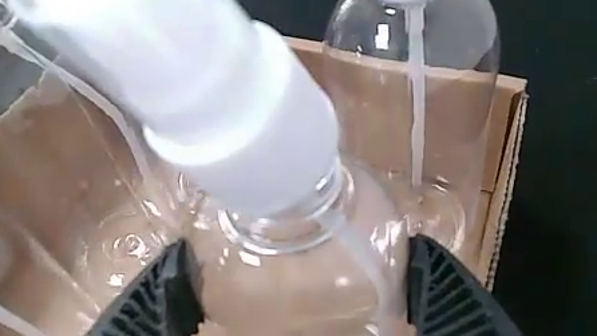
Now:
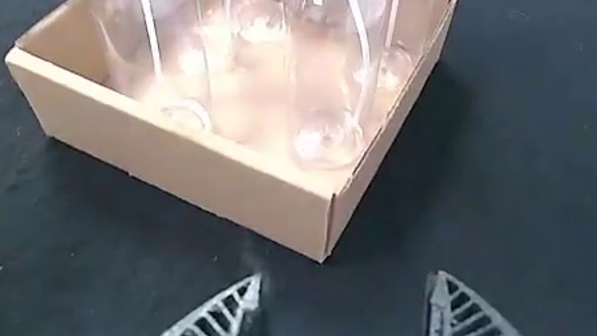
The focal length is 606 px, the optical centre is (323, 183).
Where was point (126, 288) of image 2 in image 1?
out of view
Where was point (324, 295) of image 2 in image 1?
out of view
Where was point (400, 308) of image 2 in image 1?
out of view
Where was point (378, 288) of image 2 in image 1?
out of view
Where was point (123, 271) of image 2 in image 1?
out of view
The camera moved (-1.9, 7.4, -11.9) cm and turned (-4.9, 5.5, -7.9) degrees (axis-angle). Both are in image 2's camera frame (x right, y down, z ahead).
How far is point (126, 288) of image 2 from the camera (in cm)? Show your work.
Same point in image 1: out of view, so can't triangulate
Estimated depth ≈ 25.4 cm
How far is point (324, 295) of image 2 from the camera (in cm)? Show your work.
Same point in image 1: out of view, so can't triangulate
Estimated depth ≈ 25.3 cm
